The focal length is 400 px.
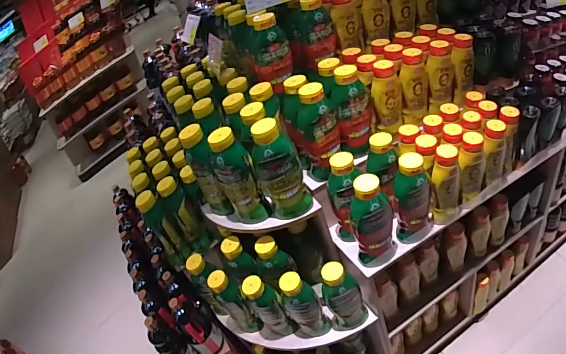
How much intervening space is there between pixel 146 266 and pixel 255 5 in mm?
896

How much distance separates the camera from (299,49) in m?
1.02

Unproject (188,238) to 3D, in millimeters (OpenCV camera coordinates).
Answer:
(-272, 154, 1113)

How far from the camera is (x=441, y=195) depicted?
906 millimetres

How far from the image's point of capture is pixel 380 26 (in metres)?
1.06

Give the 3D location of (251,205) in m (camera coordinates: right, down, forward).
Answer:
(-0.073, 0.061, 0.925)

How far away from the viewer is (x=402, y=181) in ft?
2.80

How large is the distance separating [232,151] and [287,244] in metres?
0.30

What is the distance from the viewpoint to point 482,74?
1085mm

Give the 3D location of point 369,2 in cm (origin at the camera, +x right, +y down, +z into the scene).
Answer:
(18.7, -47.8, 101.4)

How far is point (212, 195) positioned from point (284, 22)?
0.47 metres

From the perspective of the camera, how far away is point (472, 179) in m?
0.94

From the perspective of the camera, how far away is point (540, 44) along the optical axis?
1077 millimetres

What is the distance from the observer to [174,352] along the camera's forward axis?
1123 millimetres

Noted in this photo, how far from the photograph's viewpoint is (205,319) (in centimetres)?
113.9
